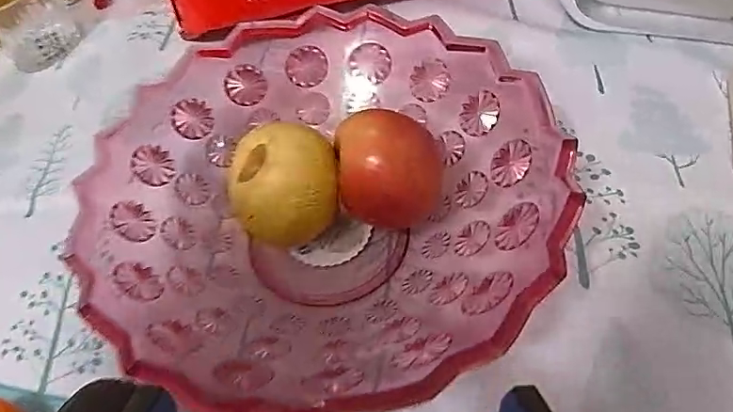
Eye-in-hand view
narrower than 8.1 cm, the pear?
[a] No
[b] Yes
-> b
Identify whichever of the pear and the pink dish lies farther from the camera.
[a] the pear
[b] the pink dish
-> a
